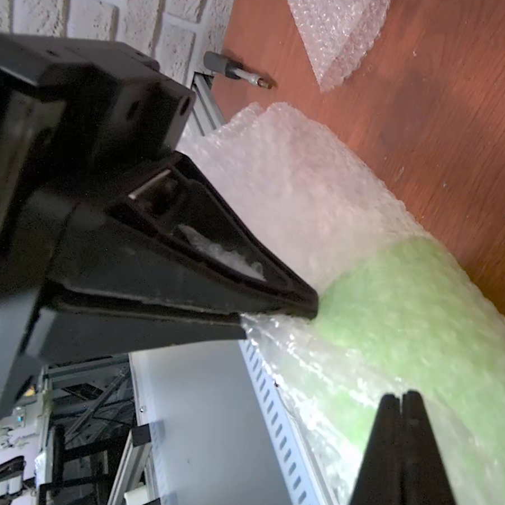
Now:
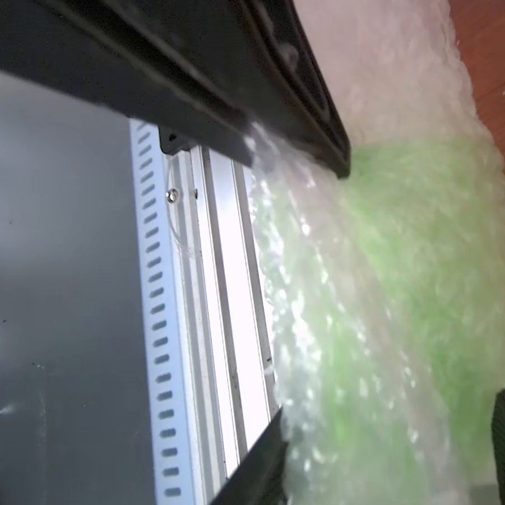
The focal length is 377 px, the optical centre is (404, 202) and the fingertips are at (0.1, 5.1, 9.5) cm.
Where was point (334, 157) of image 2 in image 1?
[300, 308]
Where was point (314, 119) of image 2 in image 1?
[281, 292]
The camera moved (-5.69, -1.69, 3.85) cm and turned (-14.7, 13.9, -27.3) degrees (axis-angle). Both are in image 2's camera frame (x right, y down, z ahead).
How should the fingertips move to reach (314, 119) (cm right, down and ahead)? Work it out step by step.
In image 1: (281, 292)
Lens distortion: small
With the camera's turn undone = (281, 292) rotated by (14.7, -13.9, 27.3) degrees = (165, 105)
Parallax in x = 165 − 314 = -149 px
Pixels from centre = 165 − 404 = -239 px
Depth = (focal length × move right − pixels from centre × move ahead) / parallax = (377 × (-5.69) − (-239) × 3.85) / (-149) = (-2145.13 − (-920.15)) / (-149) = -1224.98 / (-149) = 8.2 cm
Right of the camera = (x − centre x) × depth / focal length = (314 − 404) × 8.2 / 377 = -2.0 cm
Down from the camera = (y − centre y) × depth / focal length = (119 − 202) × 8.2 / 377 = -1.8 cm
From the fingertips = (right, down, depth) − fingertips = (-2.0, -1.8, 8.2) − (0.1, 5.1, 9.5) = (-2.1, -6.9, -1.3) cm
Between the fingers? no
